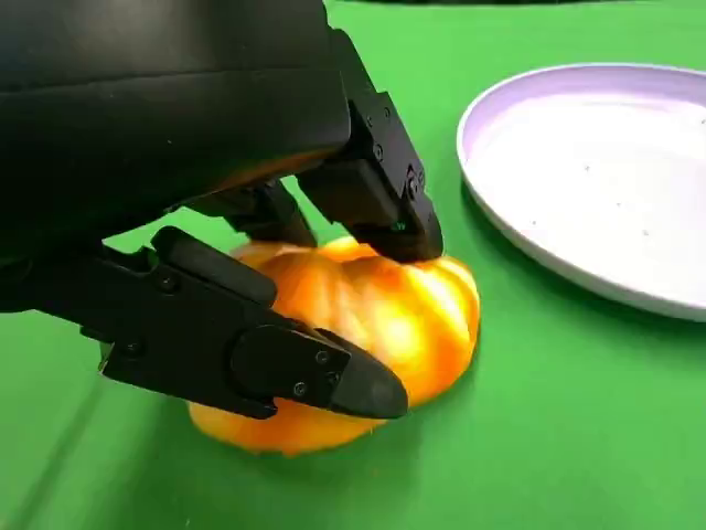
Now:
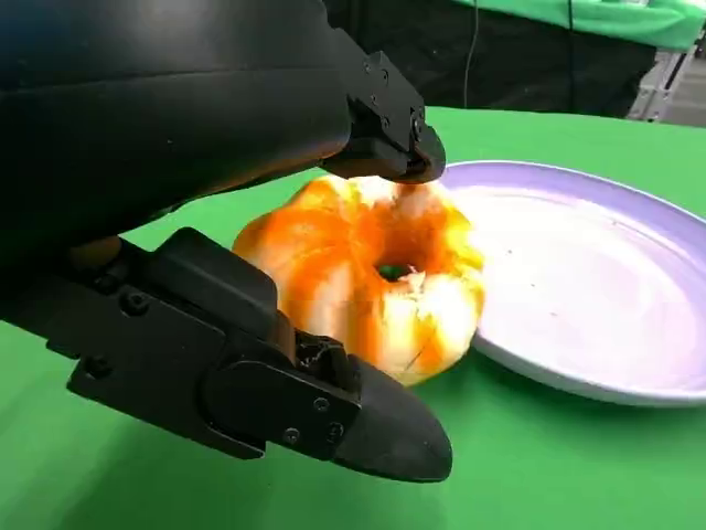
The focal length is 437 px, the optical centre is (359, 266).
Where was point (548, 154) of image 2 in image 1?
[655, 50]
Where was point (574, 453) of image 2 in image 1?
[648, 372]
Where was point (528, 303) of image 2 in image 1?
[612, 222]
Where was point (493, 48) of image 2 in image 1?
out of view
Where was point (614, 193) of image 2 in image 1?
out of view
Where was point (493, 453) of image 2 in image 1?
[562, 369]
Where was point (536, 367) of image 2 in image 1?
[611, 287]
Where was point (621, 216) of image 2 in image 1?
out of view
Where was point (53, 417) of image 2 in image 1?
hidden
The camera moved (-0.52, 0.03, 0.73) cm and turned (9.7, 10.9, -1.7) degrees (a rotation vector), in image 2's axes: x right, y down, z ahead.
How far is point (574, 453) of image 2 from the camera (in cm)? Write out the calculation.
Match in image 1: (648, 372)
Lens distortion: small
Corrected for the turn = (648, 372) rotated by (-9.7, -10.9, 1.7) degrees = (549, 447)
Shift in x = 549 - 574 = -25 px
Pixels from centre = 549 - 359 = 190 px
Depth = (focal length * move right - pixels from centre * move ahead) / shift = (437 * (-0.52) - 190 * 0.73) / (-25) = (-227.24 - 138.7) / (-25) = -365.94 / (-25) = 14.6 cm
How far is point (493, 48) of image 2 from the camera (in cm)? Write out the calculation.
Match in image 1: out of view, so can't triangulate
Depth: about 82.8 cm
